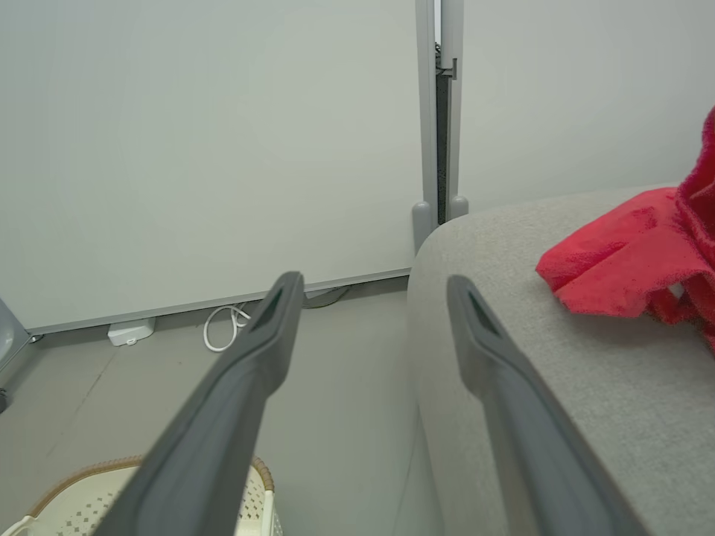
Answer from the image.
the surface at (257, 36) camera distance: 56.2 centimetres
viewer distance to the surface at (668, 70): 62.2 centimetres
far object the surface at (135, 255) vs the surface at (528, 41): the surface at (135, 255)
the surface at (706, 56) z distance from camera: 61.0 centimetres
